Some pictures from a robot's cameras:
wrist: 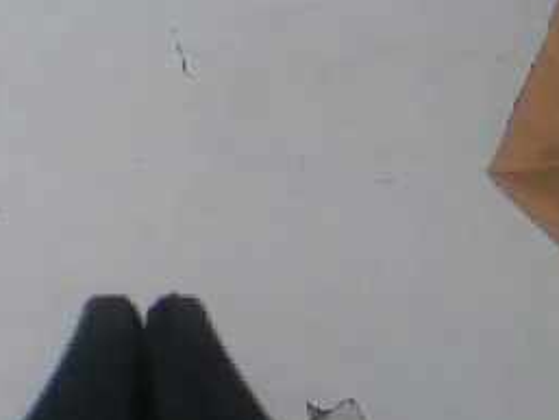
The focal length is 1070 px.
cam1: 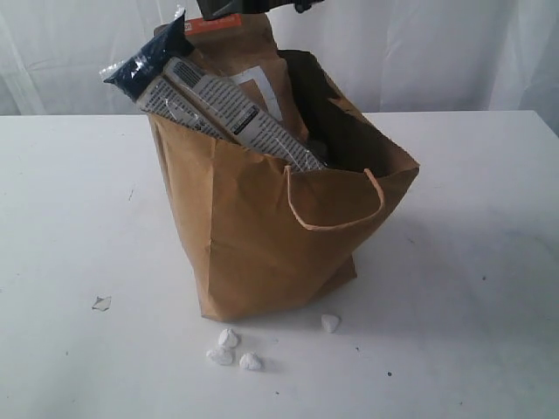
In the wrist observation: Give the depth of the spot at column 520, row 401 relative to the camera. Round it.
It's about 14 in away.
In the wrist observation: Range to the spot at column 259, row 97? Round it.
The camera is 19 in from the spot at column 259, row 97.
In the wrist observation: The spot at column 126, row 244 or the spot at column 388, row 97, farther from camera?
Looks like the spot at column 388, row 97.
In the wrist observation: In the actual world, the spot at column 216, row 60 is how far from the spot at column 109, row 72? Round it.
2 in or so.
